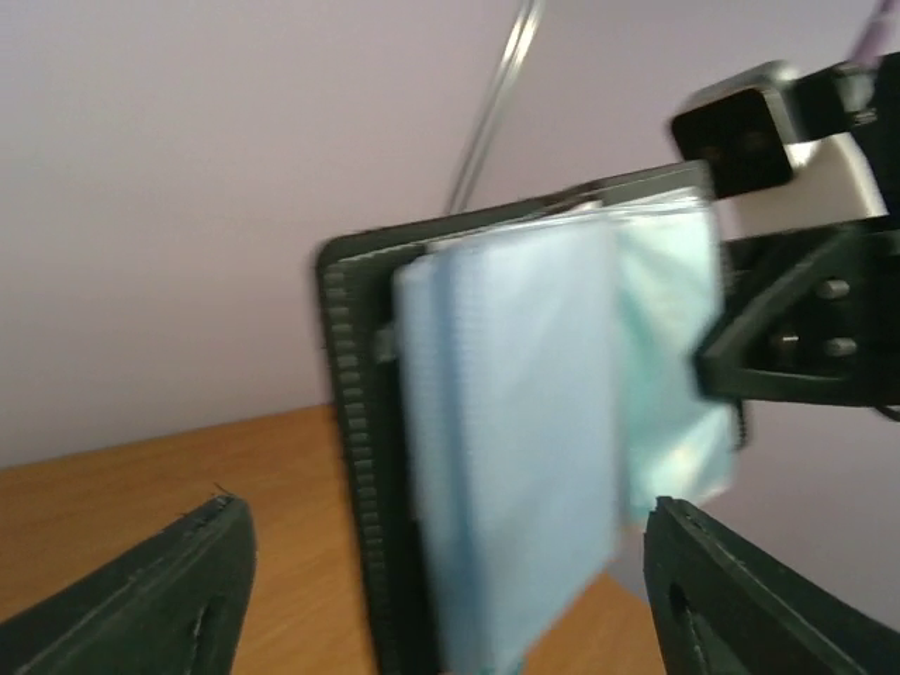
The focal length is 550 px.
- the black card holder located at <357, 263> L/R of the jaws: left
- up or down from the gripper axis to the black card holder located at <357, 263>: up
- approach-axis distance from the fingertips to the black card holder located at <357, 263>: 0.8in
